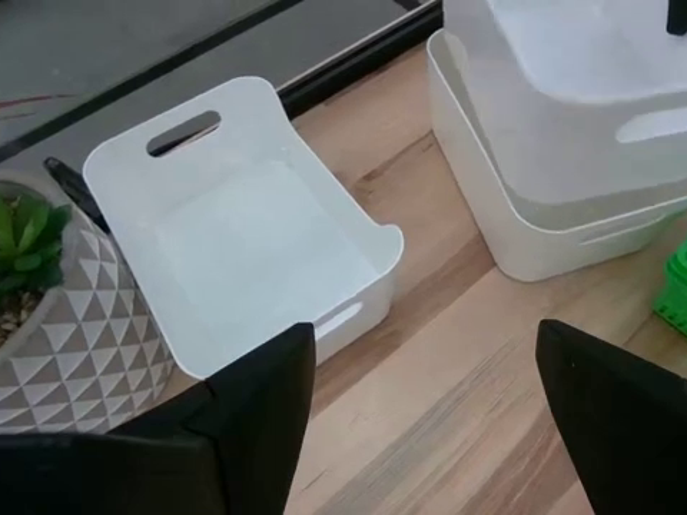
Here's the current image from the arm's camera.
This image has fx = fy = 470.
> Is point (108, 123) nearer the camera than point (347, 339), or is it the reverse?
Pretty sure it's point (347, 339).
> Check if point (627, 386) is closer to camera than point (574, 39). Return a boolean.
true
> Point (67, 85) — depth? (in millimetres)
The camera is 1825 millimeters from point (67, 85).
